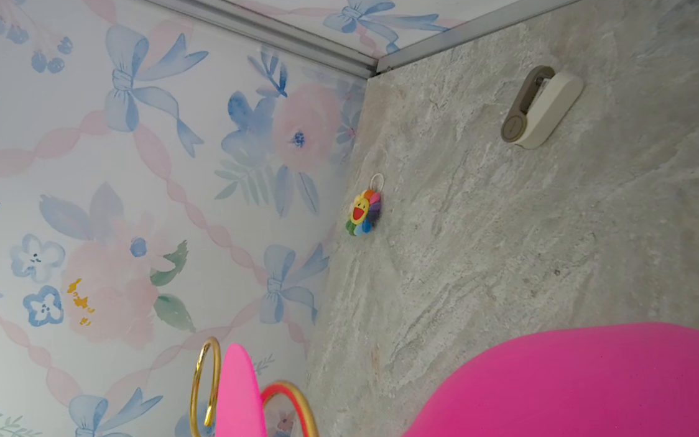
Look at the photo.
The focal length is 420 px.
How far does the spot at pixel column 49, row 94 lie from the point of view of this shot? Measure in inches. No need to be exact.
22 inches

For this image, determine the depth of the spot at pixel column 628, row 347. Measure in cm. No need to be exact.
14 centimetres

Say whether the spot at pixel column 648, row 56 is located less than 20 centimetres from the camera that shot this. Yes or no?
No

